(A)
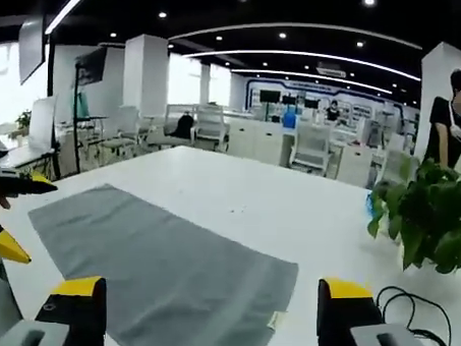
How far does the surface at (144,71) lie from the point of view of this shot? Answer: 13.3 ft.
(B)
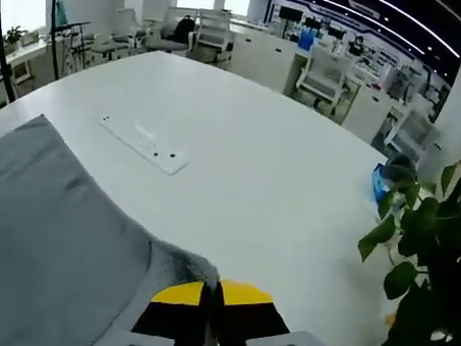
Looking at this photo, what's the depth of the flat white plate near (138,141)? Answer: 1.4 ft.
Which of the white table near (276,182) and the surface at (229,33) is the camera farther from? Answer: The surface at (229,33).
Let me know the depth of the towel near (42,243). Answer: 0.7 ft.
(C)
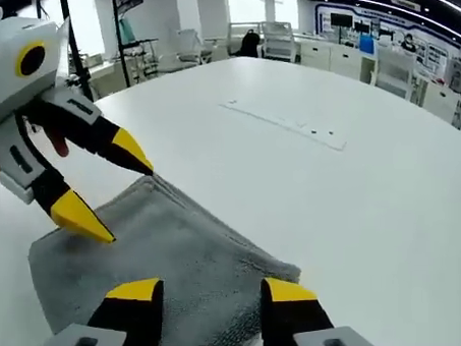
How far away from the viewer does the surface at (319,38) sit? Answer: 14.4 ft.
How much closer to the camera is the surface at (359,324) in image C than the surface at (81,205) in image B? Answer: 0.5 ft.
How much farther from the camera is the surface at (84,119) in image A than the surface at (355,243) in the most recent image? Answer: 4.9 ft.
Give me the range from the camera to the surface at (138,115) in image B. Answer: 1.6 ft.
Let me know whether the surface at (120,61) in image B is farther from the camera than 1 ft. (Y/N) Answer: Y.
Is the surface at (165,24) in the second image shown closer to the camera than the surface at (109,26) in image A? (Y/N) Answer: Y.
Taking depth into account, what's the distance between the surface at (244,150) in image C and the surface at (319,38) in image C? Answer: 19.1 ft.
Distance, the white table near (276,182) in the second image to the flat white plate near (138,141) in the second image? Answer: 1.0 ft.
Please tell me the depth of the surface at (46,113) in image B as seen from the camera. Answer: 1.5 ft.
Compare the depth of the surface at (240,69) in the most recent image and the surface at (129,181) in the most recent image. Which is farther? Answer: The surface at (240,69) in the most recent image.
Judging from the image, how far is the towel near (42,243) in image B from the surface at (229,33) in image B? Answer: 9.2 ft.
